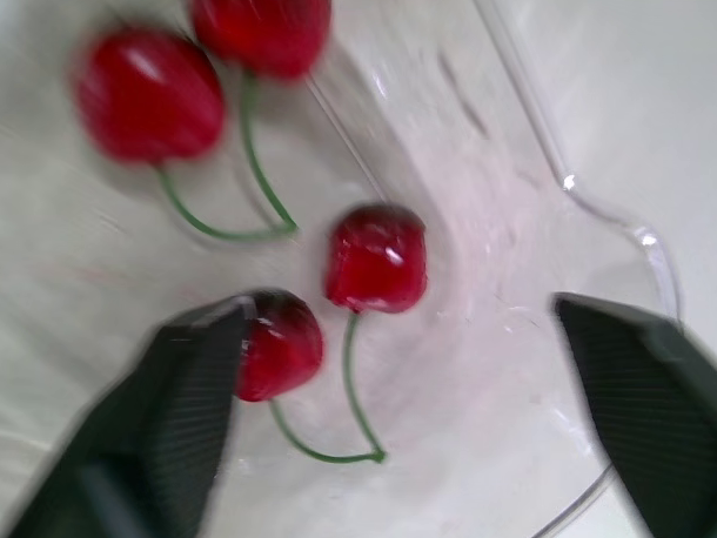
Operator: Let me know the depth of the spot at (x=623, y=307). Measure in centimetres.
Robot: 8.7
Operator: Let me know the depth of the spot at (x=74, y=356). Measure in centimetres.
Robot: 12.8
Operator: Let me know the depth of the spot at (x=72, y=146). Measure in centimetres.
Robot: 10.8
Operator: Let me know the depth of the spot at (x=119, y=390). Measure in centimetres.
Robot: 6.7
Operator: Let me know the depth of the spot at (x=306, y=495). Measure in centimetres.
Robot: 16.0
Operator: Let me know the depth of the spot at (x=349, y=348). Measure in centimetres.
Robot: 14.7
